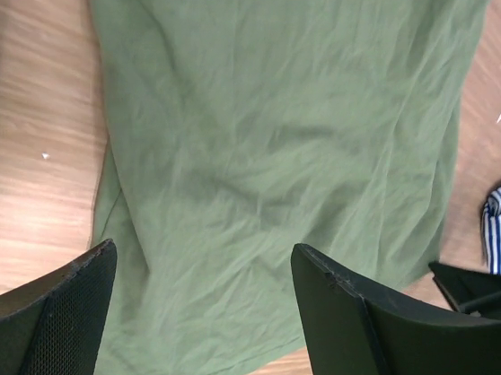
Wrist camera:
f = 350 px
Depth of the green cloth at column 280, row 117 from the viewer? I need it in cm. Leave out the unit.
28.4
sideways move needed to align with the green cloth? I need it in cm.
right: 5.8
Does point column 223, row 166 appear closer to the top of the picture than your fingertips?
yes
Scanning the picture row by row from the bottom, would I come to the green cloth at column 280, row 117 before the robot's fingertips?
no
